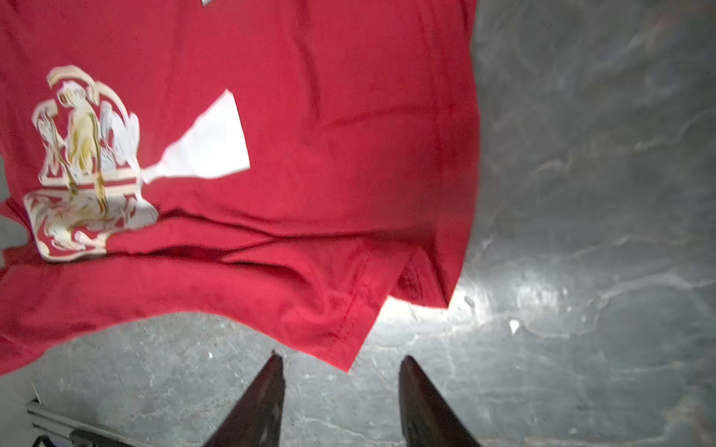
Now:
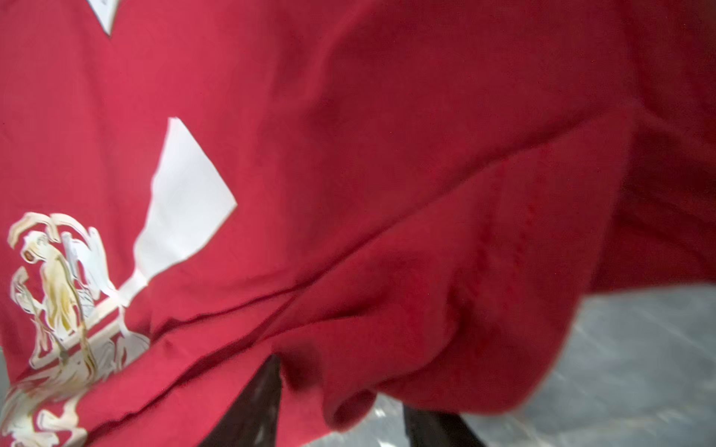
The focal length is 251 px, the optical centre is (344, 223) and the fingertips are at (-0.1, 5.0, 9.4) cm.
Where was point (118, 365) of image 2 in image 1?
[127, 216]
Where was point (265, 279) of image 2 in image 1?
[252, 219]
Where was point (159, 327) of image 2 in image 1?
[169, 210]
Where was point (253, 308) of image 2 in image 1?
[237, 231]
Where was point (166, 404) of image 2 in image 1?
[167, 261]
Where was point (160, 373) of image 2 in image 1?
[164, 238]
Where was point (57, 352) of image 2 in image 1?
[67, 181]
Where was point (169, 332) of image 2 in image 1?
[176, 217]
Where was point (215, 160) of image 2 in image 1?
[246, 135]
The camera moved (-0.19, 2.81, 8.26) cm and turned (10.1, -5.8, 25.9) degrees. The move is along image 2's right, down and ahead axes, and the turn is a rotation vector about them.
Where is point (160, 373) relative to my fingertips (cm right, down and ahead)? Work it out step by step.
In image 1: (164, 238)
Lens distortion: small
With the camera's turn undone = (164, 238) rotated by (-10.1, 5.8, -25.9) degrees = (225, 351)
Parallax in x = 225 − 160 = 65 px
Pixels from centre = 225 − 344 = -119 px
Depth = (focal length × move right − pixels from centre × move ahead) / parallax = (251 × (-0.19) − (-119) × 8.26) / 65 = (-47.69 − (-982.94)) / 65 = 935.25 / 65 = 14.4 cm
Right of the camera ≈ -10.5 cm
Down from the camera ≈ 8.1 cm
Offset = (right, down, depth) − fingertips = (-10.5, 8.1, 14.4) − (-0.1, 5.0, 9.4) = (-10.4, 3.1, 5.0) cm
Between the fingers? no
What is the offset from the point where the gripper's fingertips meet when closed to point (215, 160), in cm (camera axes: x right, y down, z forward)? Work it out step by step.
In image 1: (246, 135)
Lens distortion: small
With the camera's turn undone = (246, 135) rotated by (-10.1, 5.8, -25.9) degrees = (259, 225)
Parallax in y = 225 − 160 = 65 px
Pixels from centre = 225 − 223 = 2 px
Depth = (focal length × move down − pixels from centre × move ahead) / parallax = (251 × 2.81 − 2 × 8.26) / 65 = (705.31 − 16.52) / 65 = 688.79 / 65 = 10.6 cm
Right of the camera ≈ -5.4 cm
Down from the camera ≈ -2.5 cm
Offset = (right, down, depth) − fingertips = (-5.4, -2.5, 10.6) − (-0.1, 5.0, 9.4) = (-5.3, -7.5, 1.2) cm
Between the fingers? no
